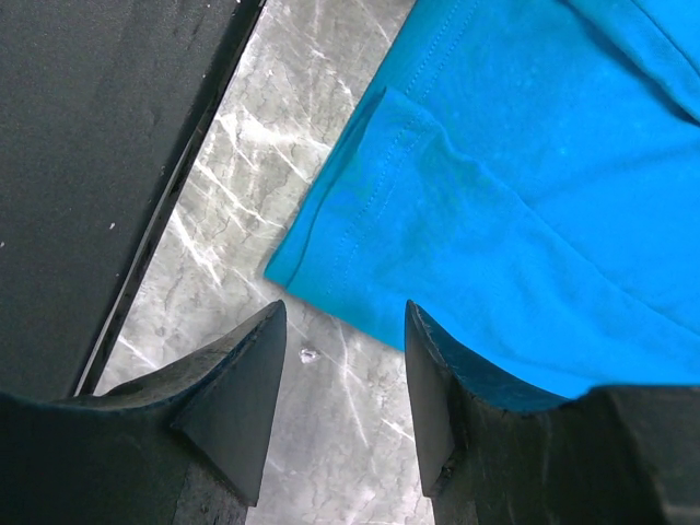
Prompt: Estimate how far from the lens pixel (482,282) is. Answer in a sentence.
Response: Pixel (482,282) sits 7.5 in from the camera.

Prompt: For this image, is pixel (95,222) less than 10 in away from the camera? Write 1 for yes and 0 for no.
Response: 1

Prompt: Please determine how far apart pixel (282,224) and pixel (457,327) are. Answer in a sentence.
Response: Pixel (457,327) lies at a distance from pixel (282,224) of about 3.5 in.

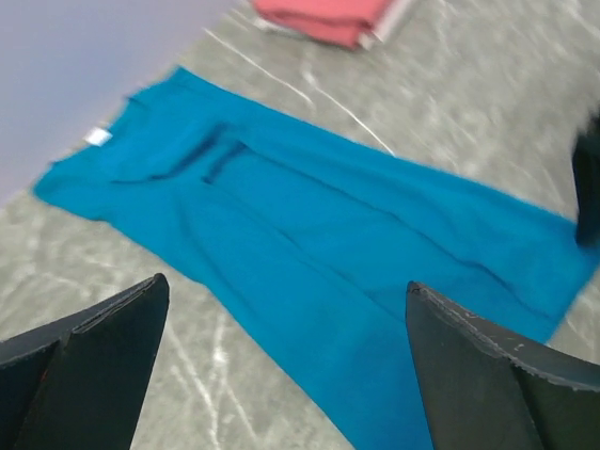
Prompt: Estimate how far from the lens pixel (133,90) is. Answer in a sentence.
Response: Pixel (133,90) sits 26.6 in from the camera.

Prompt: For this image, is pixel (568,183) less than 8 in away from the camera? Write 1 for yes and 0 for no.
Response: 0

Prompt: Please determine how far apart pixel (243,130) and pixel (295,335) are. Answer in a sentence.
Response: Pixel (295,335) lies at a distance from pixel (243,130) of about 11.0 in.

